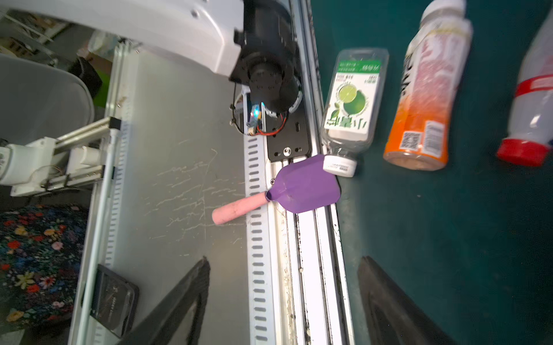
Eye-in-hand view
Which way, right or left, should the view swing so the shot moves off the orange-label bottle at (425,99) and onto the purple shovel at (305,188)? Left.
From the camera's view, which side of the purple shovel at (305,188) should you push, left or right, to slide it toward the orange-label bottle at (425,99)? Left.
